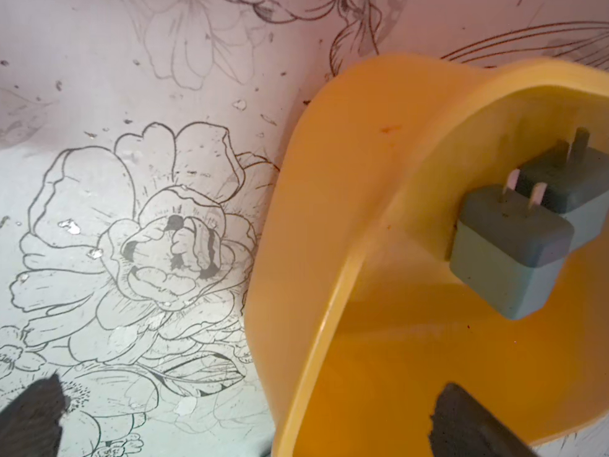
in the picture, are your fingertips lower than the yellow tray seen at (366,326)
Yes.

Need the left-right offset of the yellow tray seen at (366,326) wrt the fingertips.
Right by 63 mm.

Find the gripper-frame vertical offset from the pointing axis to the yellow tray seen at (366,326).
Down by 84 mm.

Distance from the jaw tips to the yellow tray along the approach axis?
105 mm.

